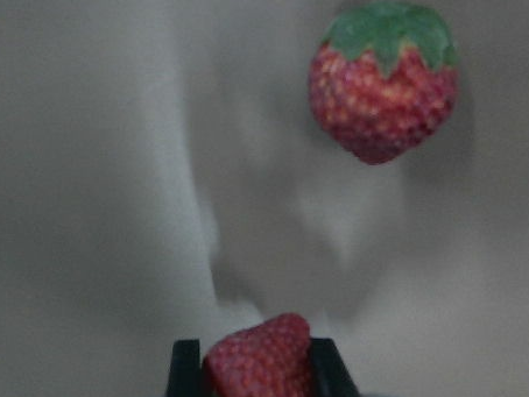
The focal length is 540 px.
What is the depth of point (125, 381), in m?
0.188
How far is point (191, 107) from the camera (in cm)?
14.6
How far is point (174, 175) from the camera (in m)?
0.154
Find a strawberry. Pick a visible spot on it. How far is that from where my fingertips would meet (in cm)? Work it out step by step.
Where the fingertips would meet: at (253, 373), depth ≈ 16.0 cm
Strawberry: at (382, 72), depth ≈ 10.7 cm
Ahead = object depth - fingertip depth = 10.7 - 16.0 = -5.3 cm
Right of the fingertips ≈ 2.1 cm
Down from the fingertips ≈ -7.9 cm
Distance = sqrt(ahead^2 + right^2 + down^2) = sqrt((-5.3)^2 + 2.1^2 + (-7.9)^2) = 9.7 cm
